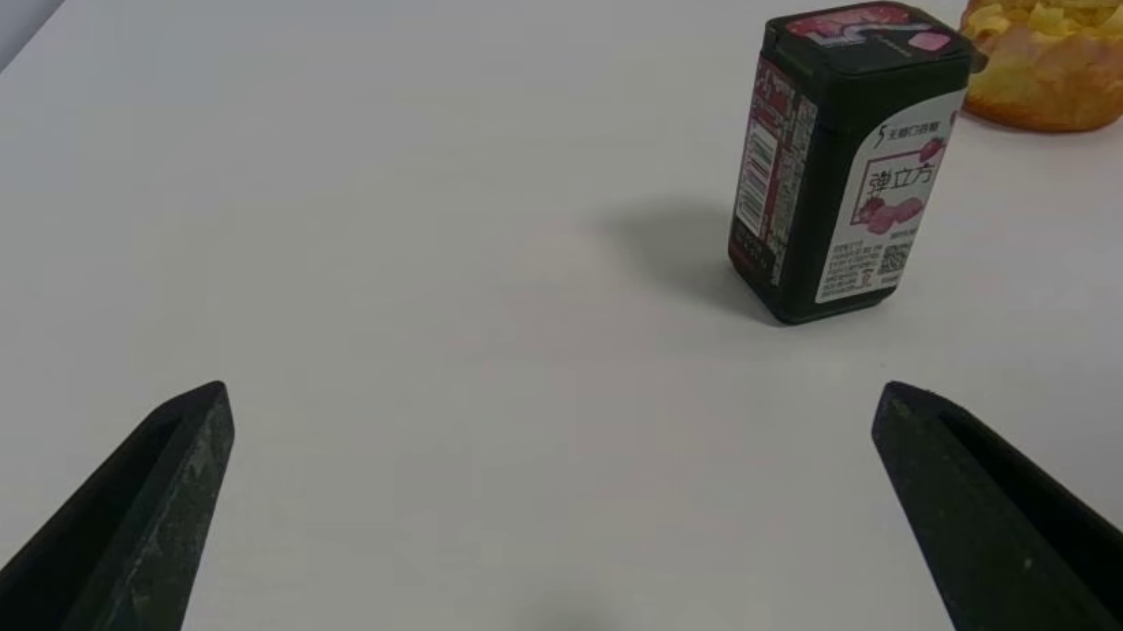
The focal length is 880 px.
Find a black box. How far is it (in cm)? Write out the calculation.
Location: (849, 159)
Edge pixels: (773, 315), (889, 1)
Size in the image = √((889 - 773)² + (315 - 1)²) = 335 px
Actual size ≈ 8.9 cm
Distance from the camera = focal length × actual size / size in the image = 880 × 8.9 / 335 = 23.4 cm
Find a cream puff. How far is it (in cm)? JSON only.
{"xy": [1069, 30], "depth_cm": 32.0}
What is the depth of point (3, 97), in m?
0.419
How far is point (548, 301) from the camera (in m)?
0.286
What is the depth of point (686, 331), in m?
0.271
